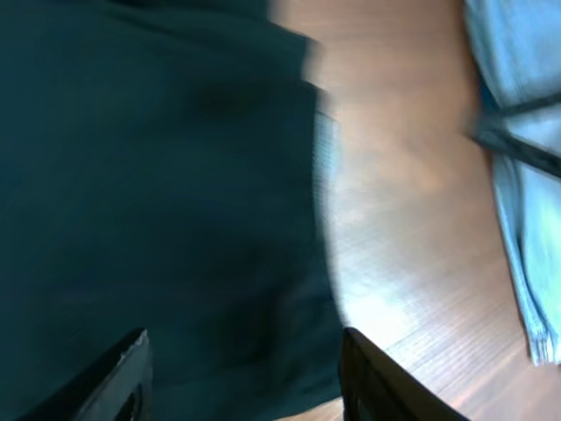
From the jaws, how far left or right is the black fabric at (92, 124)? Roughly 91mm left for the black fabric at (92, 124).
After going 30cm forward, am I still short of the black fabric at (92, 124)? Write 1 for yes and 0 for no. 0
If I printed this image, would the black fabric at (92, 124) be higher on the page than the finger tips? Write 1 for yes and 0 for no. 1.
